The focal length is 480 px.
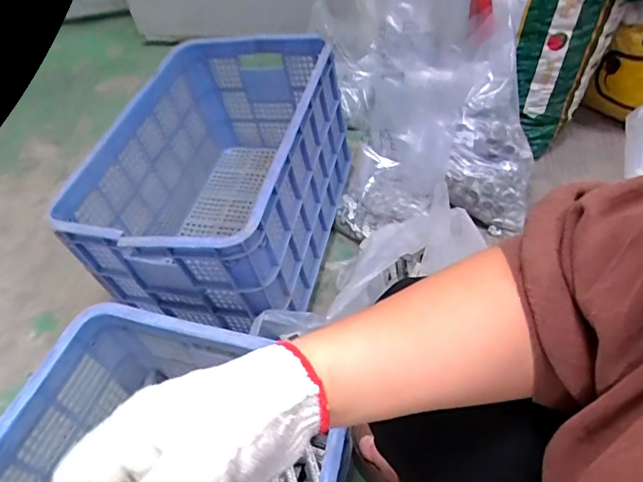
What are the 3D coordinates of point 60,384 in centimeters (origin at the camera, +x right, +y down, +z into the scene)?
(-31.2, 17.2, 57.9)

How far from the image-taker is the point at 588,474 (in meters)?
0.22

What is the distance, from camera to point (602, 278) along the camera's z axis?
0.25 meters

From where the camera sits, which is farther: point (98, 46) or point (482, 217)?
point (98, 46)

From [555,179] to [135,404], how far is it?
3.676 ft

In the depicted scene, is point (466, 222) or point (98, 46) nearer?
point (466, 222)

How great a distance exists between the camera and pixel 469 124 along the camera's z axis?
92.2cm

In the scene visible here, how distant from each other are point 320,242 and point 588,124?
2.202ft

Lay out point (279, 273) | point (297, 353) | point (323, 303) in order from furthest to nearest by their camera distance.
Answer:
point (323, 303)
point (279, 273)
point (297, 353)

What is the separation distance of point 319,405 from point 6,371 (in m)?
0.83

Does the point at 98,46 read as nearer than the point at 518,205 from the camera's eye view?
No

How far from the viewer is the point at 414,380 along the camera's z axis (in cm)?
27.9

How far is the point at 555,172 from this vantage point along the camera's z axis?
1.13 m

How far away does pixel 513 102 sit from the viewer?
3.044 feet

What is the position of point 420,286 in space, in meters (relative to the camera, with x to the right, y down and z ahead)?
(0.062, 0.029, 0.301)

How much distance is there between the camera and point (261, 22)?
55.28 inches

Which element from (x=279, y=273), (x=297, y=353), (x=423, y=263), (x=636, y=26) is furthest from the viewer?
(x=636, y=26)

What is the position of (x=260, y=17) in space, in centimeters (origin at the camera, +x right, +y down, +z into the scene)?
(-17.5, -64.5, 139.4)

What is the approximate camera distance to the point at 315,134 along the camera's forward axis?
0.84m

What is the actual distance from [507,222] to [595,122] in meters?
0.36

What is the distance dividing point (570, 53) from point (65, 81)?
4.133 ft

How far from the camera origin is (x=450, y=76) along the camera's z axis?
941 millimetres

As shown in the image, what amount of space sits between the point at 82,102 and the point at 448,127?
3.284 feet
